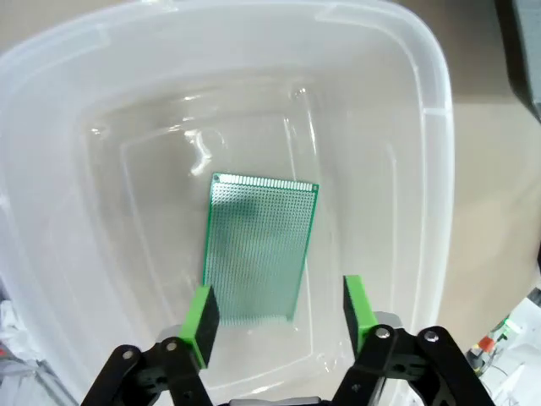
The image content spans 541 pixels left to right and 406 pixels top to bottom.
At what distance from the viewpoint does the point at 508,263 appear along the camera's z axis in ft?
1.315

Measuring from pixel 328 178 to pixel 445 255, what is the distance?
0.106 m

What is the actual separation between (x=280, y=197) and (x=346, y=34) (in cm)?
12.3

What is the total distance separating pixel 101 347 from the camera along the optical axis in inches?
8.14

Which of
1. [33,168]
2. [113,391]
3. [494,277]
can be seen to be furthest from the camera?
[494,277]

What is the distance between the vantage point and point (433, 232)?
162mm

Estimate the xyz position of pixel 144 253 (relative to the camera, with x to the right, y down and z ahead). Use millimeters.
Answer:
(-88, 32, 201)

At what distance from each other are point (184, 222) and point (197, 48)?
115 millimetres

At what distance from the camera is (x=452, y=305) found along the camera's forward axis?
1.175 feet

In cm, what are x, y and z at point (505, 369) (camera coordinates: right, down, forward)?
(100.7, 69.0, 89.2)

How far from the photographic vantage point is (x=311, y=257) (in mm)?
248

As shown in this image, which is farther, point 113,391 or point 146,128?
point 146,128

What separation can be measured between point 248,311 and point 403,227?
5.46 inches

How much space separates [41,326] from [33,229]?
8.5 cm

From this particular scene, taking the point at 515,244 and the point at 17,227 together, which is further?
the point at 515,244

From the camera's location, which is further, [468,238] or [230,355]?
[468,238]

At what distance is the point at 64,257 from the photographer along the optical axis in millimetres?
180

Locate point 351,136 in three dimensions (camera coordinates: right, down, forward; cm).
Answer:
(6.0, -5.3, 21.9)

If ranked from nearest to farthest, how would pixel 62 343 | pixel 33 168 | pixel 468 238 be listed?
pixel 33 168, pixel 62 343, pixel 468 238

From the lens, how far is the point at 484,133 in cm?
29.2

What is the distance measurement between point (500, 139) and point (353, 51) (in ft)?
0.962

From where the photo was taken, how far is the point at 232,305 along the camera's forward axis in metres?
0.235

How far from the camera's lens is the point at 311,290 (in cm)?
25.8
